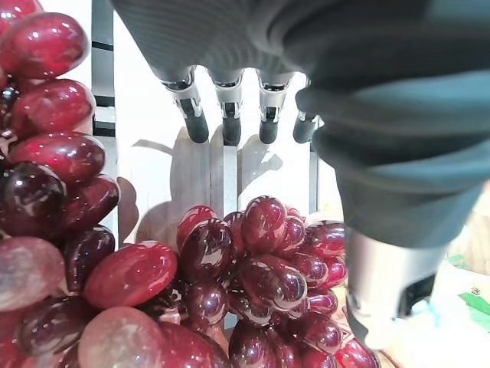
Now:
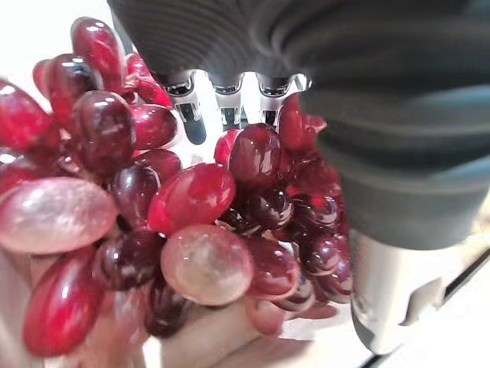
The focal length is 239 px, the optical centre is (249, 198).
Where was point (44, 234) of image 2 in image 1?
out of view
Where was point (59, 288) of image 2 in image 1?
out of view
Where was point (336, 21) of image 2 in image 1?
on the gripper
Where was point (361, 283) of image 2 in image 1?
on the gripper
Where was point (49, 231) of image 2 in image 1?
out of view
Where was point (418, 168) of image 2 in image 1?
on the gripper
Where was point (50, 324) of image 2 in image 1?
out of view
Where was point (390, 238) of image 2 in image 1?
on the gripper
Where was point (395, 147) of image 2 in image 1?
on the gripper
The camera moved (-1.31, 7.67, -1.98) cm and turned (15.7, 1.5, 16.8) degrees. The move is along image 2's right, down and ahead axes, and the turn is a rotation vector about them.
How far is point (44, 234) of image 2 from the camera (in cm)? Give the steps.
Same point in image 1: out of view, so can't triangulate
Depth by eye ≈ 7.8 cm
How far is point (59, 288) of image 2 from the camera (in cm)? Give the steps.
Same point in image 1: out of view, so can't triangulate
Depth by eye ≈ 8.3 cm
